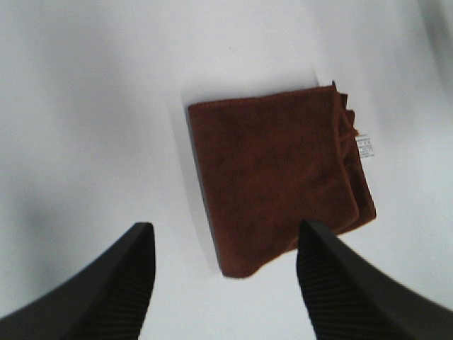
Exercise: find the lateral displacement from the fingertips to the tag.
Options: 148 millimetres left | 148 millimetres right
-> 148 millimetres right
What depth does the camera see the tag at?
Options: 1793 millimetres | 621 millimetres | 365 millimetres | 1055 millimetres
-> 365 millimetres
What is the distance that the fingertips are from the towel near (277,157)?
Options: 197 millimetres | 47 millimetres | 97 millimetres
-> 197 millimetres
